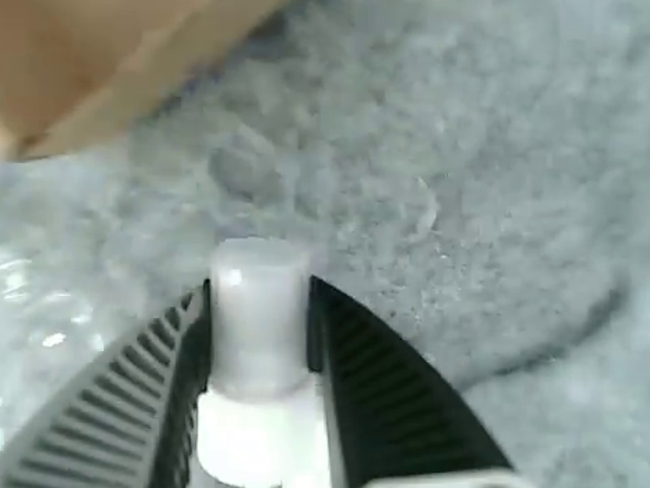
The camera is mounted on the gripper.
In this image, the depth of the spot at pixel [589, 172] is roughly 14.5 centimetres.
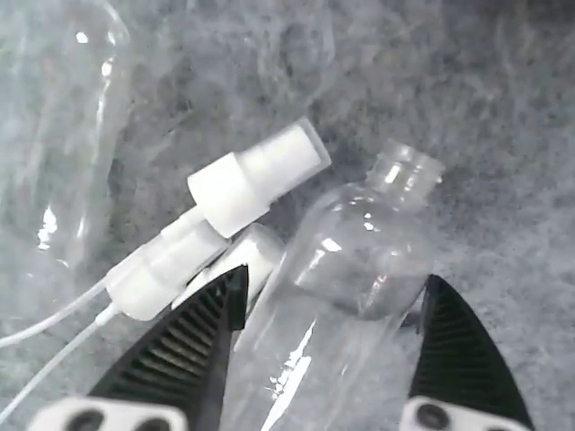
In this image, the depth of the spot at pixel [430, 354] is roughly 9.5 centimetres.
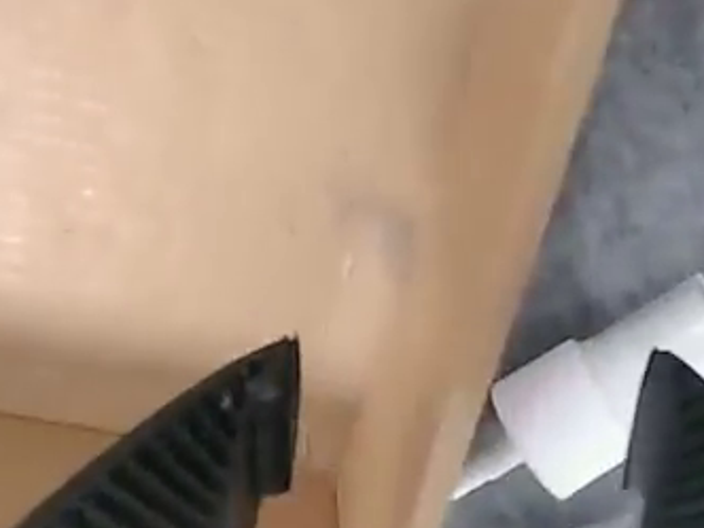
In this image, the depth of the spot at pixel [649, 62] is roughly 15.4 centimetres.
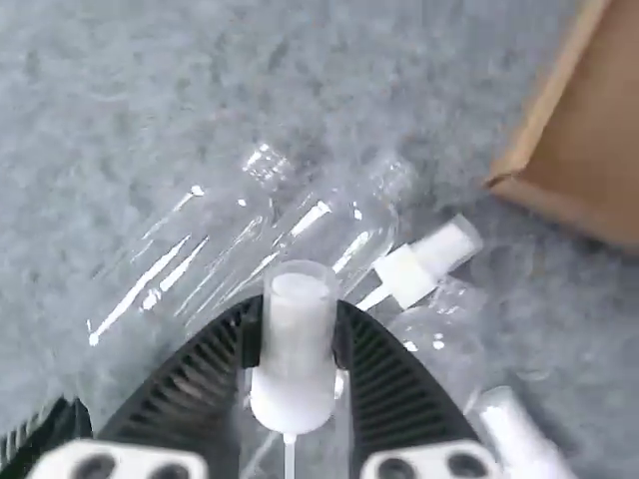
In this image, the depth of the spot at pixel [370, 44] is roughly 20.7 centimetres.
